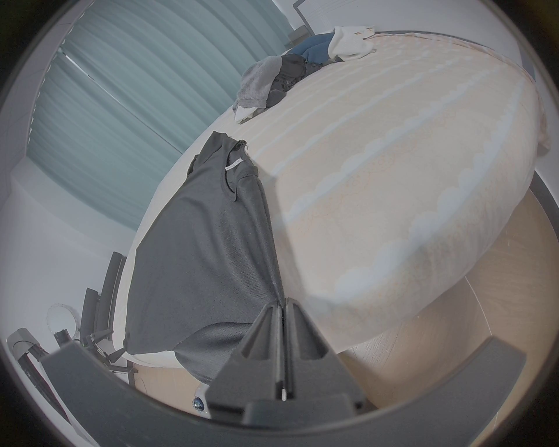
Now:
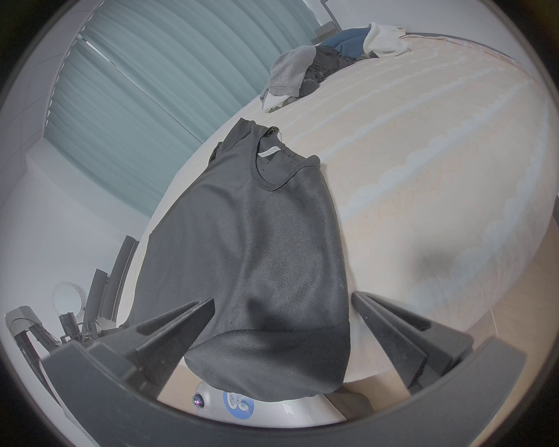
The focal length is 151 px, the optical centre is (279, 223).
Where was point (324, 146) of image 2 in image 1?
[279, 158]
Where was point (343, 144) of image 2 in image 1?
[294, 156]
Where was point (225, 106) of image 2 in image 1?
[203, 116]
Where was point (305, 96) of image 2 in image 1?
[272, 106]
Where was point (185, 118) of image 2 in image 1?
[164, 130]
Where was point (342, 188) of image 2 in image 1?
[287, 197]
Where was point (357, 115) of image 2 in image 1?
[310, 126]
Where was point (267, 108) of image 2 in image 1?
[239, 119]
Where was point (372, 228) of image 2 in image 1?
[307, 229]
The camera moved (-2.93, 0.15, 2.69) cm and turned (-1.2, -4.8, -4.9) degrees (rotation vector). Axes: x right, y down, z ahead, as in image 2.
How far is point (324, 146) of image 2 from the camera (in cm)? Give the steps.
Same point in image 1: (279, 158)
Lens distortion: too large to triangulate
Estimated depth ≈ 16.2 cm
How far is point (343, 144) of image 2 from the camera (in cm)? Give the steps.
Same point in image 1: (294, 156)
Lens distortion: too large to triangulate
Estimated depth ≈ 14.4 cm
